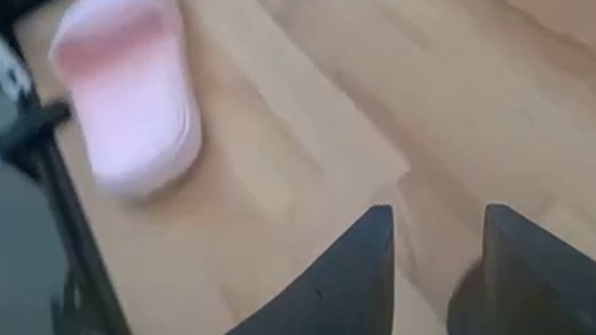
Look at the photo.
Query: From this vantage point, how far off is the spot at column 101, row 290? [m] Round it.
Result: That's 0.39 m.
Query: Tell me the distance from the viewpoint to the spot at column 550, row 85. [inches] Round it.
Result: The camera is 13 in from the spot at column 550, row 85.
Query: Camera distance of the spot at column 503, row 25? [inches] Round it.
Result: I'd estimate 15 in.
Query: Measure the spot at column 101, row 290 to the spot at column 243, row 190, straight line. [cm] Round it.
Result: That's roughly 11 cm.
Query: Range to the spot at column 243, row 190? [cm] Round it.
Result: 39 cm.
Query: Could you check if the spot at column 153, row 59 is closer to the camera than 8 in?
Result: No
